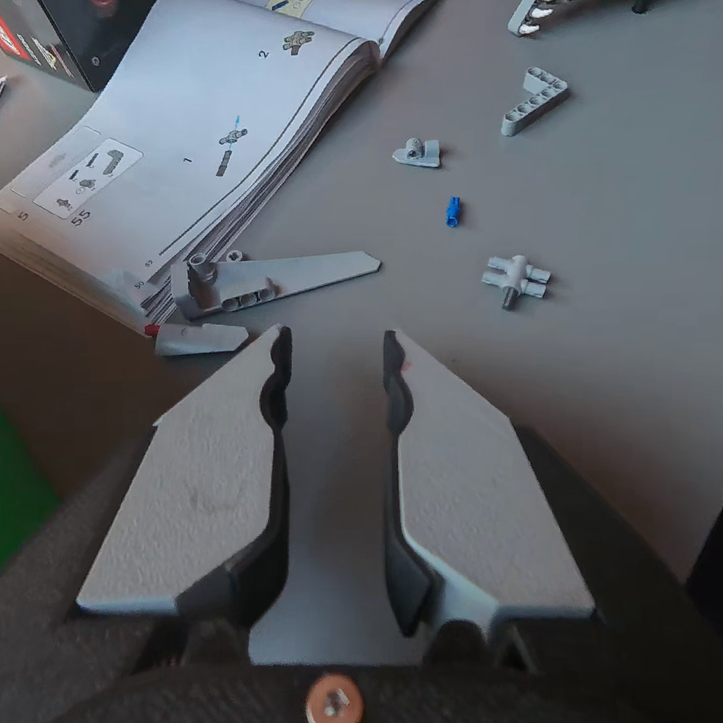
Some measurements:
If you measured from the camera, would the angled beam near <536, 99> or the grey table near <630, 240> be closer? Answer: the grey table
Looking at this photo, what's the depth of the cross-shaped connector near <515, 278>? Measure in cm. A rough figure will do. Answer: 19 cm
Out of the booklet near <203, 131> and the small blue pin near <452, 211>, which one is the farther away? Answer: the booklet
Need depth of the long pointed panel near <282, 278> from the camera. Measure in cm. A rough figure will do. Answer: 20 cm
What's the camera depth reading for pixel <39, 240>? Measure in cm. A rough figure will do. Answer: 22 cm
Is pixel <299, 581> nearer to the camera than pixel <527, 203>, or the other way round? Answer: pixel <299, 581>
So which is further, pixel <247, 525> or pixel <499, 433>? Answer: pixel <499, 433>
